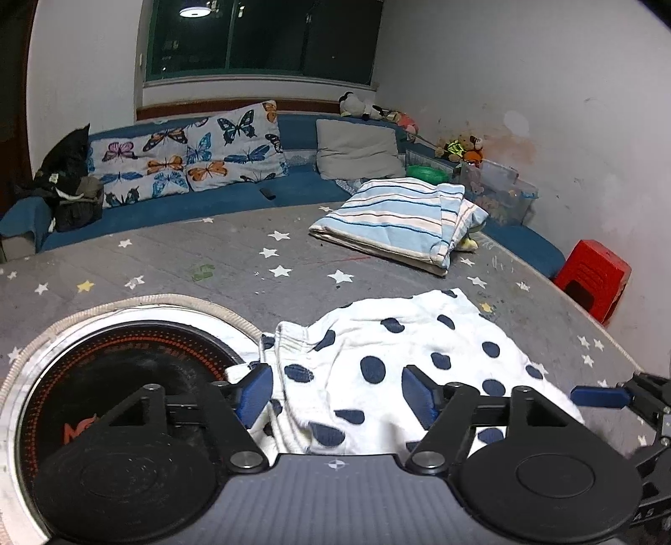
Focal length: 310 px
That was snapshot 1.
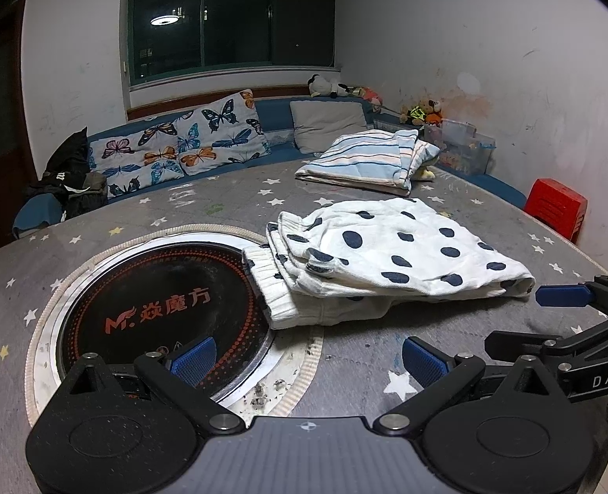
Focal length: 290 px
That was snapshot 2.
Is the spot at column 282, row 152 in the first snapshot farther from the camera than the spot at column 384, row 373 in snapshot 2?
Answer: yes
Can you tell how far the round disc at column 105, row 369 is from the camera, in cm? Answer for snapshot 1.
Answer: 21.4 cm
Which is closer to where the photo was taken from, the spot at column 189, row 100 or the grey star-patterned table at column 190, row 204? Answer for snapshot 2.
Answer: the grey star-patterned table at column 190, row 204
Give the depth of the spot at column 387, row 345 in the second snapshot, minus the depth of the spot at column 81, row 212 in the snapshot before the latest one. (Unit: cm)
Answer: -78.8 cm
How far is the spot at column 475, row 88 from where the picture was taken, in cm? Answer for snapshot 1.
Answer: 163.5 cm
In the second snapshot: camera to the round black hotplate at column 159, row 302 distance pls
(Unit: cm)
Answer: 25.7 cm
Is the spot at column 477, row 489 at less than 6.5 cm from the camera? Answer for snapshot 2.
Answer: yes
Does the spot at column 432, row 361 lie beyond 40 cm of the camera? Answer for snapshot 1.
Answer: no
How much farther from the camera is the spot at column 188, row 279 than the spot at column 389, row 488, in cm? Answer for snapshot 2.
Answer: 25.0 cm
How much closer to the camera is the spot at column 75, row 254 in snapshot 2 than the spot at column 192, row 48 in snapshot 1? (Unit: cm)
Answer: 138.6 cm
